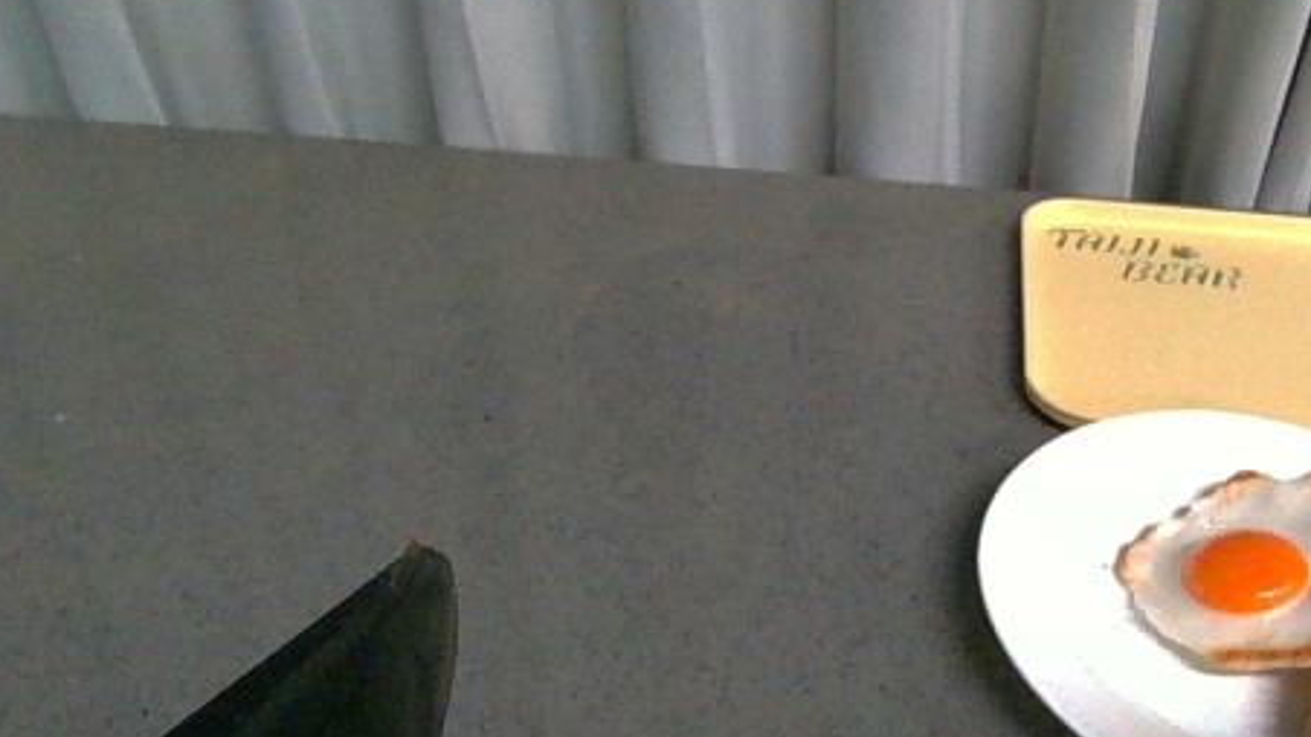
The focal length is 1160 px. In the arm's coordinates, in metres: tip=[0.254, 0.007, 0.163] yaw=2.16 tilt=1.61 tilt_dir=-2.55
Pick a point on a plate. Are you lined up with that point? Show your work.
Plate: pixel (1086, 636)
Spot straight below the gripper: below the picture
Error right in the picture ≈ 0.098 m
Error up in the picture ≈ 0.238 m
Picture right, in the arm's axes = (cos(yaw), sin(yaw)) = (cos(2.16), sin(2.16)) = (-0.556, 0.831)
Picture up, in the arm's axes = (-sin(yaw), cos(yaw)) = (-0.831, -0.556)
Move = error right * picture right + error up * picture up = 0.098 * (-0.556, 0.831) + 0.238 * (-0.831, -0.556) = (-0.252, -0.051) m
New position = tip + move = (0.254, 0.007) + (-0.252, -0.051) = (0.002, -0.044) m
Length of the move = sqrt((-0.252)^2 + (-0.051)^2) = 0.257 m
Lined up (within 0.02 m)? 0.257 >= 0.02, so no
